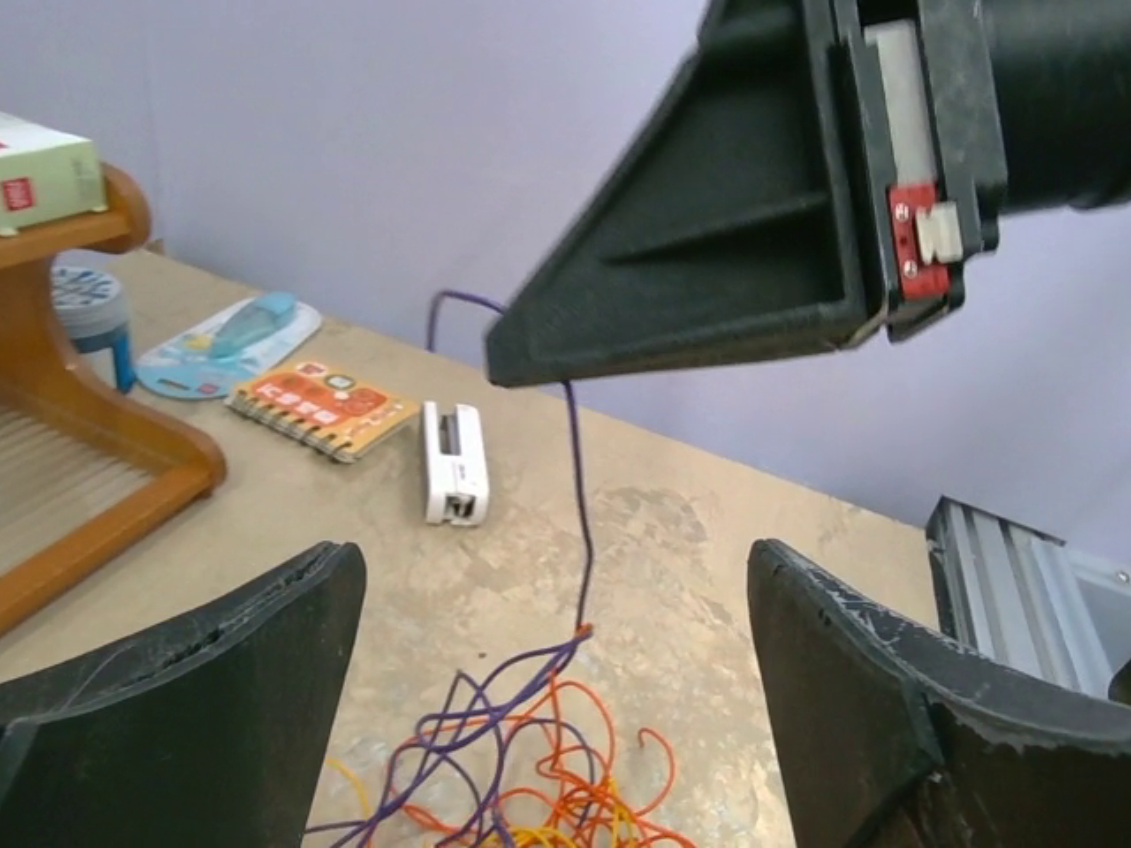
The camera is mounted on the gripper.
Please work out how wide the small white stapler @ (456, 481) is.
The small white stapler @ (456, 481): about 3.6cm.
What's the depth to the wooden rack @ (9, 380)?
About 44.7cm from the camera.
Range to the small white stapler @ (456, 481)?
Roughly 46.0cm from the viewpoint.
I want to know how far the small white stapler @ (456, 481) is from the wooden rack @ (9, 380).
roughly 27.2cm
